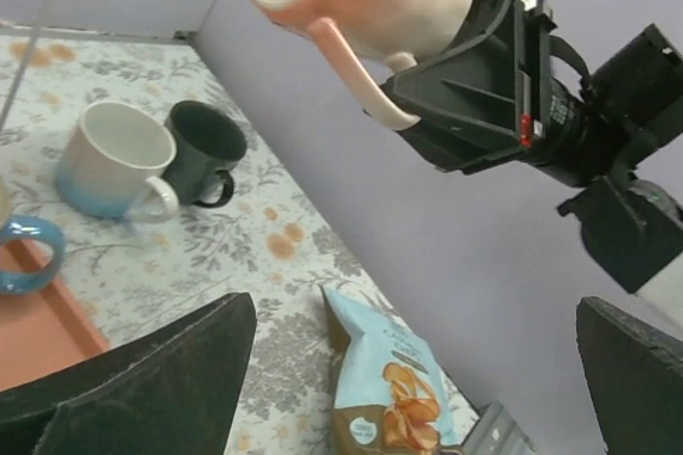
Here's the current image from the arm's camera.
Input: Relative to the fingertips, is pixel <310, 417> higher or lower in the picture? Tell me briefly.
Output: Pixel <310, 417> is lower in the picture.
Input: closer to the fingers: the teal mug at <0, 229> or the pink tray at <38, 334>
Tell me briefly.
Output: Closest is the teal mug.
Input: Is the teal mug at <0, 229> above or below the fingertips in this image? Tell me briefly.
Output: The teal mug at <0, 229> appears above the fingertips in the image.
